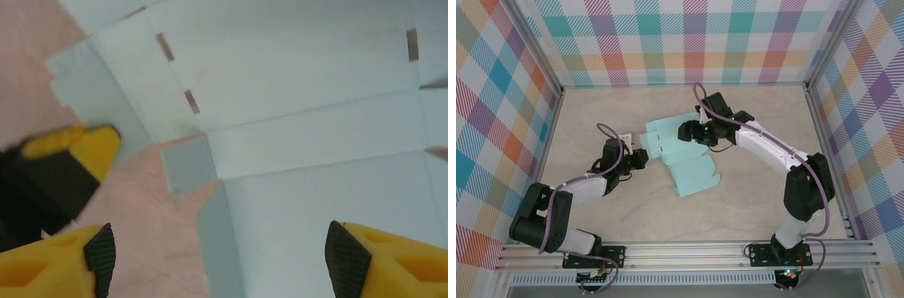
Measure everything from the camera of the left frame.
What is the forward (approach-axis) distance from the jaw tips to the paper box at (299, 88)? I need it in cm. 13.8
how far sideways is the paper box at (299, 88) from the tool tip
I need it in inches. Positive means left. -2.2
